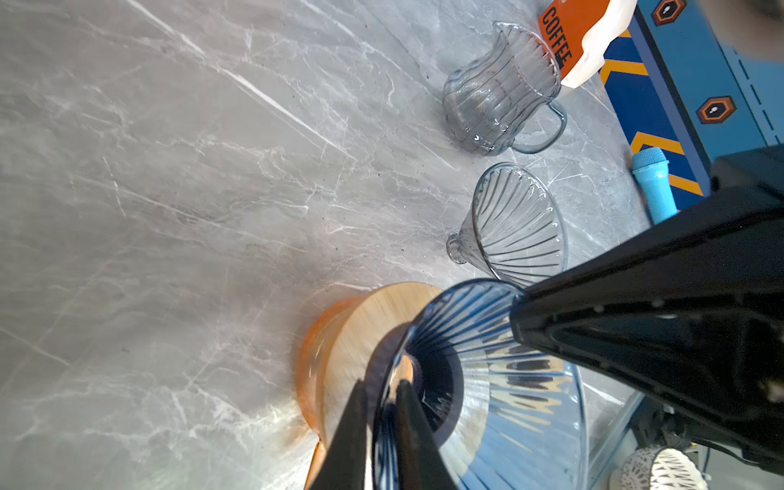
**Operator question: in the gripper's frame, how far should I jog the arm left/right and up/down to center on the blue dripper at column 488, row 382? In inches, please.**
Right: 2.2 in, down: 1.5 in

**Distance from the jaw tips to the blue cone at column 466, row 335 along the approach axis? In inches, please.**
1.5 in

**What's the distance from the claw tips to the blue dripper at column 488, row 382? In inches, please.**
3.0 in

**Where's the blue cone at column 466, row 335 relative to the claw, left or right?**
Right

